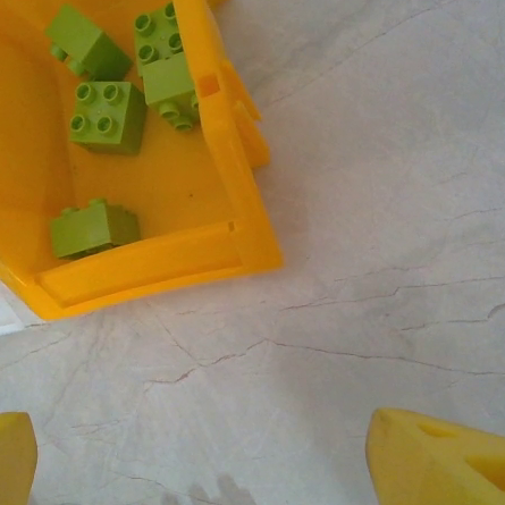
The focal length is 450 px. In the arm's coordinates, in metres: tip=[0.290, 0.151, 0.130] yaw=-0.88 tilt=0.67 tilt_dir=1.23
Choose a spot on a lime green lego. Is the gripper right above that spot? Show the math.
Lime green lego: at (100, 227)
Where the gripper would land: (296, 369)
Offset right in the image ≈ -0.080 m
Offset up in the image ≈ 0.065 m
Image right, in the arm's axes = (cos(yaw), sin(yaw)) = (cos(-0.88), sin(-0.88)) = (0.637, -0.771)
Image up, in the arm's axes = (-sin(yaw), cos(yaw)) = (0.771, 0.637)
Move = offset right × image right + offset up × image up = -0.080 × (0.637, -0.771) + 0.065 × (0.771, 0.637) = (-0.001, 0.103) m
New position = tip + move = (0.290, 0.151) + (-0.001, 0.103) = (0.289, 0.254) m
Distance to move = √((-0.001)² + 0.103²) = 0.103 m
Lined up (within 0.02 m)? 0.103 ≥ 0.02, so no
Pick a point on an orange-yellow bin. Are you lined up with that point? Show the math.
Orange-yellow bin: at (5, 94)
Where the gripper would land: (296, 369)
Offset right in the image ≈ -0.126 m
Offset up in the image ≈ 0.132 m
Image right, in the arm's axes = (cos(yaw), sin(yaw)) = (cos(-0.88), sin(-0.88)) = (0.637, -0.771)
Image up, in the arm's axes = (-sin(yaw), cos(yaw)) = (0.771, 0.637)
Move = offset right × image right + offset up × image up = -0.126 × (0.637, -0.771) + 0.132 × (0.771, 0.637) = (0.022, 0.181) m
New position = tip + move = (0.290, 0.151) + (0.022, 0.181) = (0.312, 0.332) m
Distance to move = √(0.022² + 0.181²) = 0.182 m
Lined up (within 0.02 m)? 0.182 ≥ 0.02, so no
